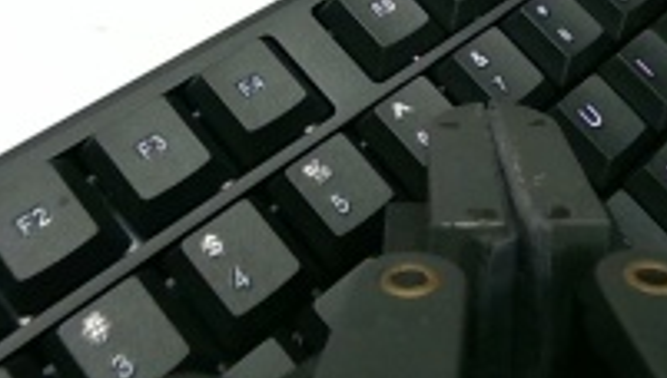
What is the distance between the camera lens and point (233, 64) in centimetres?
12.2

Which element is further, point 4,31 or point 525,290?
point 4,31

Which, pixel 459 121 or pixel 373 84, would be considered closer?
pixel 459 121

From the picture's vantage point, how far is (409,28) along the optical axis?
128 mm

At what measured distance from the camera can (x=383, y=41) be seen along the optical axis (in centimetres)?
12.7

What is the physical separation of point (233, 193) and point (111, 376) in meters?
0.031

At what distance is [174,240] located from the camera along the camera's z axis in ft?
0.371

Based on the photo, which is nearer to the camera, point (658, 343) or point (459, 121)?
point (658, 343)

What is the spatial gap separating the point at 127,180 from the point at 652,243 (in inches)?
3.37

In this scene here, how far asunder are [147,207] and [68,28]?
0.056 meters

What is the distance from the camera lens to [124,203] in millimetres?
114

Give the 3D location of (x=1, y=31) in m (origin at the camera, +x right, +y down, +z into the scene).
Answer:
(-0.064, -0.031, 0.146)

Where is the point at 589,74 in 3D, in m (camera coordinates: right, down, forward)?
(0.050, -0.022, 0.135)

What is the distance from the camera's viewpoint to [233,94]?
0.393 feet

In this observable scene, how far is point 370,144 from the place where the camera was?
123 millimetres

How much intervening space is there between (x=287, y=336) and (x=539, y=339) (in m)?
0.043

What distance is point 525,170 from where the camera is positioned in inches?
3.28

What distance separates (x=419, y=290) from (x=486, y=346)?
1.6 centimetres

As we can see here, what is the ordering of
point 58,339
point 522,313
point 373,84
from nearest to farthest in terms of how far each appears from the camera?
point 522,313
point 58,339
point 373,84

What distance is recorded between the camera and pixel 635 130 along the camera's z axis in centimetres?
12.7

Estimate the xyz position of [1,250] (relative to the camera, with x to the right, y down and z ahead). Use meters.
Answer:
(-0.045, 0.008, 0.107)

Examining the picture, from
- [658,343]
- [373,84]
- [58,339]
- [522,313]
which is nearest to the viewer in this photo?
[658,343]

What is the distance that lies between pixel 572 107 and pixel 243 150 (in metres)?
0.059
